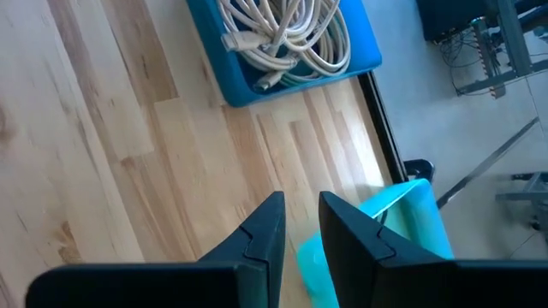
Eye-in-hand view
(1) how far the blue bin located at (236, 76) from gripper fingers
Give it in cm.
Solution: about 22.4 centimeters
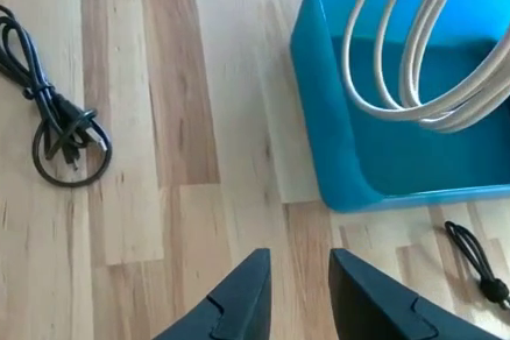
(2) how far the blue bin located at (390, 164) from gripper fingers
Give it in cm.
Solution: about 24.5 centimeters
